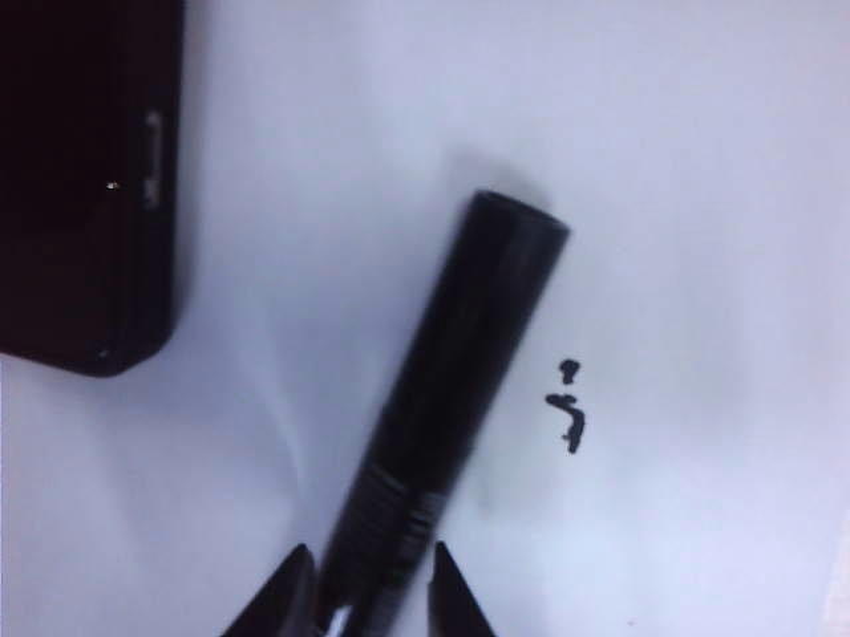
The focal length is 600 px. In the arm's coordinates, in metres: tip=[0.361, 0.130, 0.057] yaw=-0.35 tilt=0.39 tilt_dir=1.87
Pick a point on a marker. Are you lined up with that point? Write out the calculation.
Marker: at (446, 412)
Spot straight below the gripper: (391, 525)
Error right in the picture ~ 0.010 m
Error up in the picture ~ 0.021 m
Picture right, in the arm's axes = (cos(yaw), sin(yaw)) = (cos(-0.35), sin(-0.35)) = (0.939, -0.343)
Picture up, in the arm's axes = (-sin(yaw), cos(yaw)) = (0.343, 0.939)
Move = error right * picture right + error up * picture up = 0.010 * (0.939, -0.343) + 0.021 * (0.343, 0.939) = (0.017, 0.016) m
Goal = tip + move = (0.361, 0.130) + (0.017, 0.016) = (0.378, 0.146) m
Length of the move = sqrt(0.017**2 + 0.016**2) = 0.023 m
Lined up (within 0.02 m)? 0.023 >= 0.02, so no
